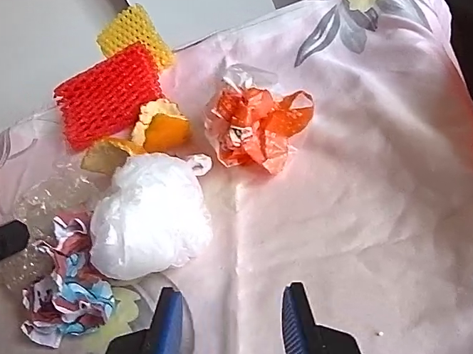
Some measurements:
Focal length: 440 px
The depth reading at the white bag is 8 inches.
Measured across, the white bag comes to 2 inches.
